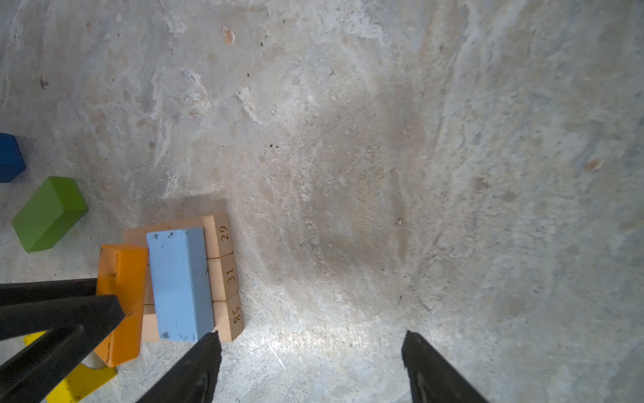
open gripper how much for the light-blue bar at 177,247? Just about 0.032 m.
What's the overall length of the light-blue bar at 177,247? Around 0.060 m long.
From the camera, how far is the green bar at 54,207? Depth: 0.171 m.
